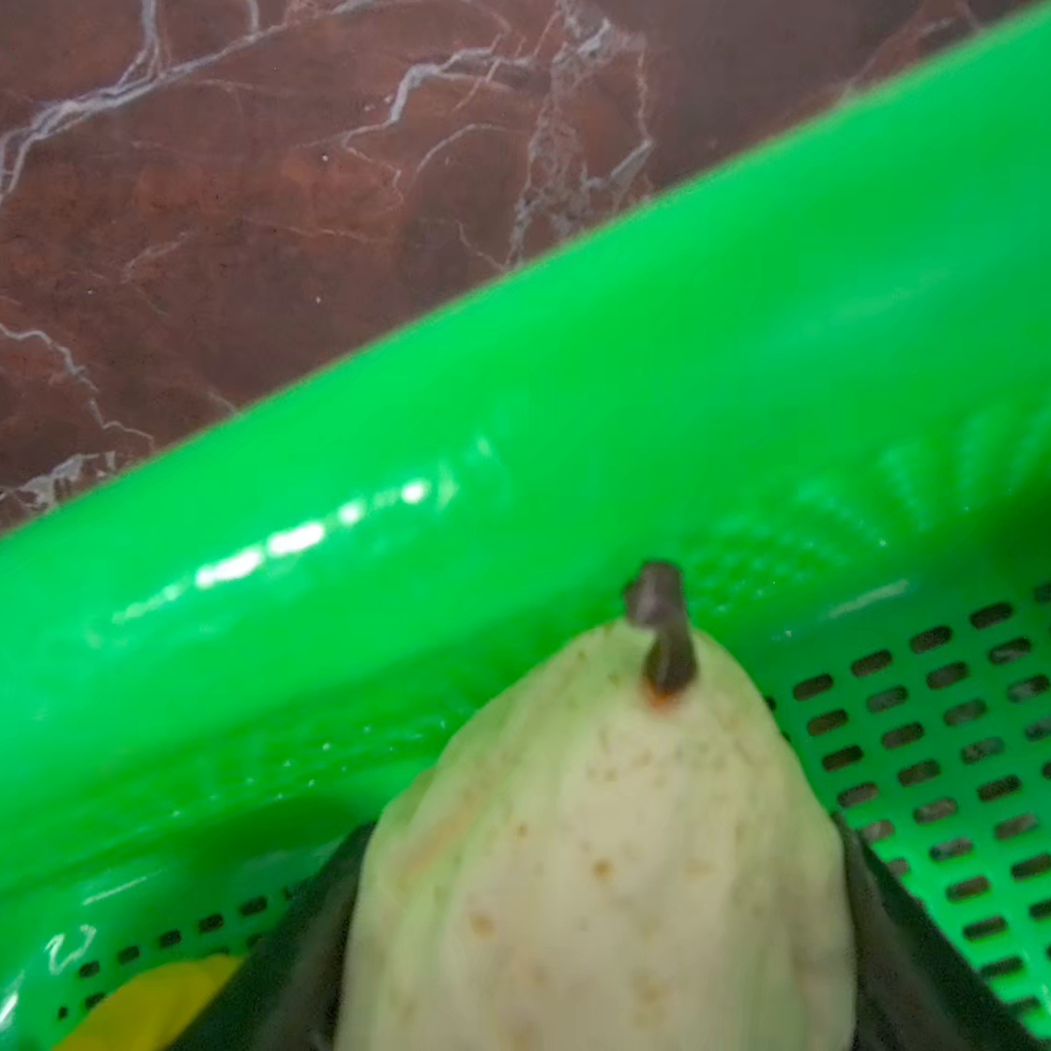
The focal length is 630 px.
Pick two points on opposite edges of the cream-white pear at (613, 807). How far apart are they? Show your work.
Actual size ≈ 5.2 cm
Endpoints: (388, 807), (822, 807)
Size in pixels = 822 − 388 = 434 px
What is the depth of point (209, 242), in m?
0.16
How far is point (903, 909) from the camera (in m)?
0.07
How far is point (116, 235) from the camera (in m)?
0.16
